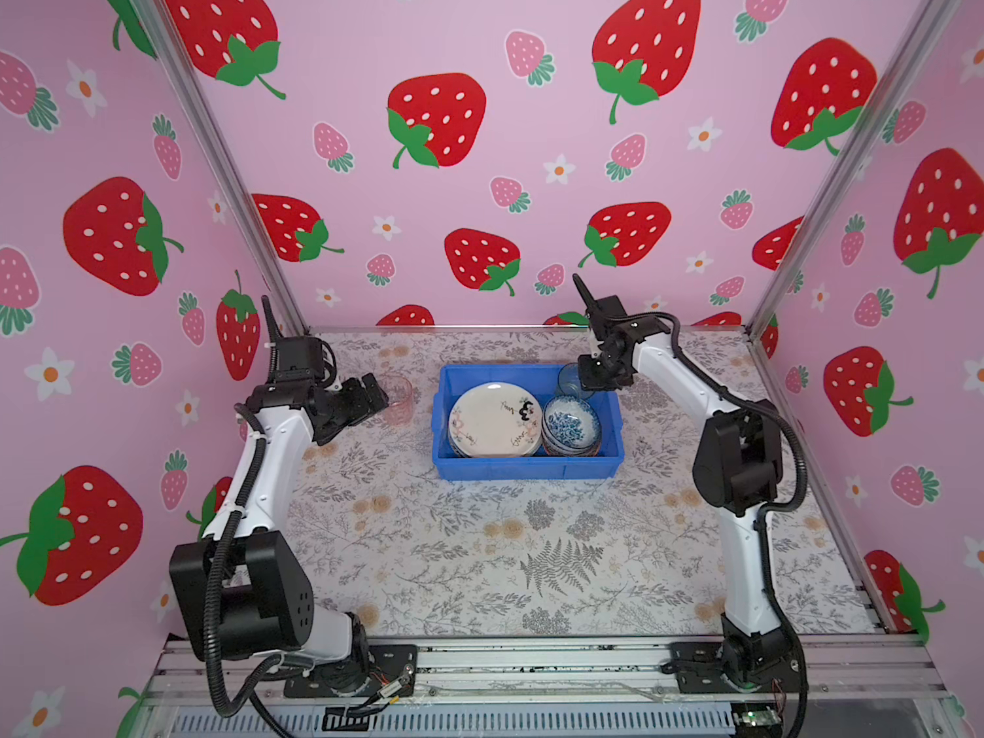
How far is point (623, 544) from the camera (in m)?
0.89
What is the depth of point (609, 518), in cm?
92.3
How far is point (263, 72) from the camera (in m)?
0.82
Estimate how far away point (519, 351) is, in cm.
120.3
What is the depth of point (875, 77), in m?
0.83
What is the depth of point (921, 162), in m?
0.78
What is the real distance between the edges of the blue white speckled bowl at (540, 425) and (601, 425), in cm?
12.1
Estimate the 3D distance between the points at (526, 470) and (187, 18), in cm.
96.0
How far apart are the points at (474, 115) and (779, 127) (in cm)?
57.0
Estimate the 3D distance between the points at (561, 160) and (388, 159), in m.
0.34
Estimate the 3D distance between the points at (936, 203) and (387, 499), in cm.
106.7
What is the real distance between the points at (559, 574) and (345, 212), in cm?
84.7
